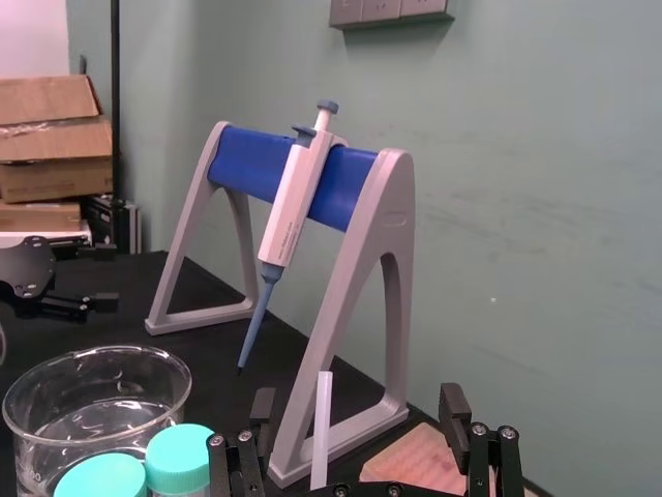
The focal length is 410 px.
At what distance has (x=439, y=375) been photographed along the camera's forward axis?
29.44 inches

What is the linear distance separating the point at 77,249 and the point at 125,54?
5.063ft

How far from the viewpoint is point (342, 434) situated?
1.231 ft

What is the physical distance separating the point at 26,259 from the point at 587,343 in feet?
2.239

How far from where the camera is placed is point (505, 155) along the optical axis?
0.630m

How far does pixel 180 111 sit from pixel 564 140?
117.5 centimetres

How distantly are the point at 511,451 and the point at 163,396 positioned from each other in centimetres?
21.8

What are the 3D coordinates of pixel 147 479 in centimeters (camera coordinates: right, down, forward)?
(-8.6, 10.3, 18.5)

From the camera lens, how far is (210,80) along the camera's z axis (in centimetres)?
119.1

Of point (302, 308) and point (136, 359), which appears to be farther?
point (302, 308)

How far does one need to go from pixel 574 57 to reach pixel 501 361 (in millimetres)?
463

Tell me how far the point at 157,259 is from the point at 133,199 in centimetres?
108.2

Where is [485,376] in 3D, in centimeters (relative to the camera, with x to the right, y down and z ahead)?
(25.4, 20.5, 68.5)

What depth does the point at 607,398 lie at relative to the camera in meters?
0.561

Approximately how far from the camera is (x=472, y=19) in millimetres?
644

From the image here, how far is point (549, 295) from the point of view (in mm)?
603

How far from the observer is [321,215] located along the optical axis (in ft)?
1.150

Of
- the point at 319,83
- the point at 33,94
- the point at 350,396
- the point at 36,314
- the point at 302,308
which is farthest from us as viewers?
the point at 33,94

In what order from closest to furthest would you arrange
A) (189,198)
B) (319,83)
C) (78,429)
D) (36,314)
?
(78,429)
(36,314)
(189,198)
(319,83)

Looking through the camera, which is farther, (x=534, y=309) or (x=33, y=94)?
(x=33, y=94)

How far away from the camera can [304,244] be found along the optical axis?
3.143 ft

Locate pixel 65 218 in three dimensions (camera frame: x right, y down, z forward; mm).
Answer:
(-1044, -140, 1564)

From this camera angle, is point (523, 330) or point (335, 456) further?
point (523, 330)
